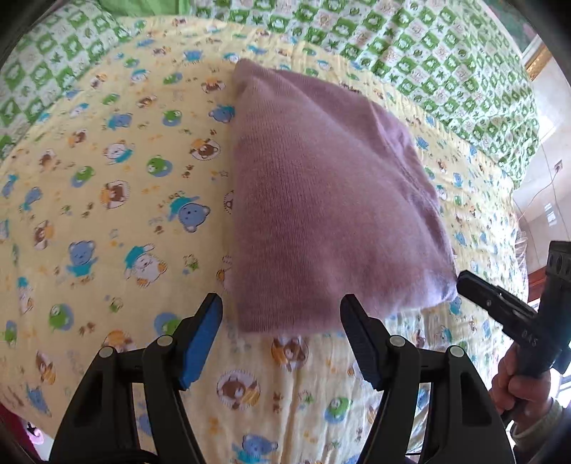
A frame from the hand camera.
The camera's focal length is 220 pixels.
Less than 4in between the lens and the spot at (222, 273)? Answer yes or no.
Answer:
no
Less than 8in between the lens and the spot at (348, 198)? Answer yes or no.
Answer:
yes
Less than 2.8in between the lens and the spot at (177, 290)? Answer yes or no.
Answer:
no
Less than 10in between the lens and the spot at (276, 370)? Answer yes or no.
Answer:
yes
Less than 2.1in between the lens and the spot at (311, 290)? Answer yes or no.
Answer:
no
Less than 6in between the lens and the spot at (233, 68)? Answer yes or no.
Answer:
no
